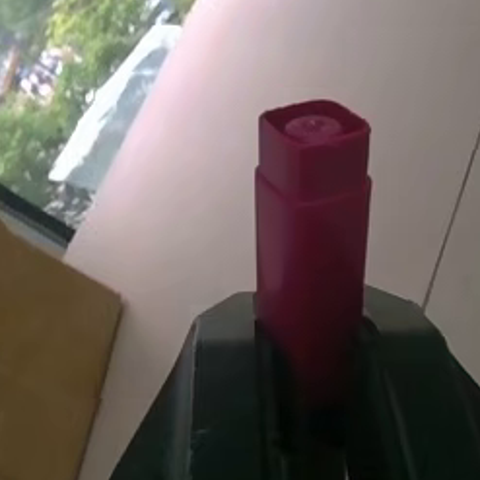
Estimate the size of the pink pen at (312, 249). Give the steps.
Actual size ~ 3.2 cm
Edge pixels: (312, 102), (312, 405)
Size in the image = 405 - 102 = 303 px
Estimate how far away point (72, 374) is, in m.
0.44
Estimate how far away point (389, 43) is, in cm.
40.1
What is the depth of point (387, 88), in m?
0.38
